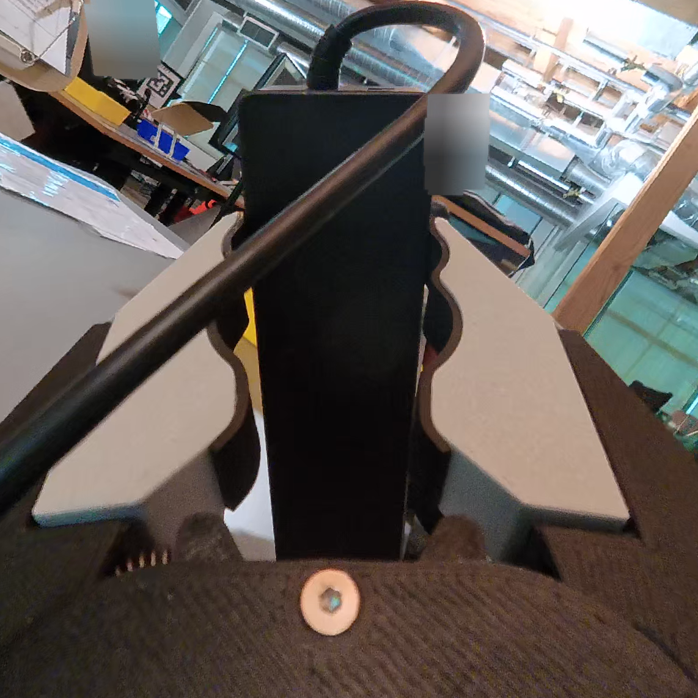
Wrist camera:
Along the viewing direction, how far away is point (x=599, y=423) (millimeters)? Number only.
78
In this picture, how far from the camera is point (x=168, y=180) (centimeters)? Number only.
270.0
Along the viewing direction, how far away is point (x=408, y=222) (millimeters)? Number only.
122
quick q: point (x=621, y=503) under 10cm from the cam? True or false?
true
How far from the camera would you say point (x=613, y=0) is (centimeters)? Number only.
218.9
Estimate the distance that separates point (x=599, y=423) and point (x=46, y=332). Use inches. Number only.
13.6
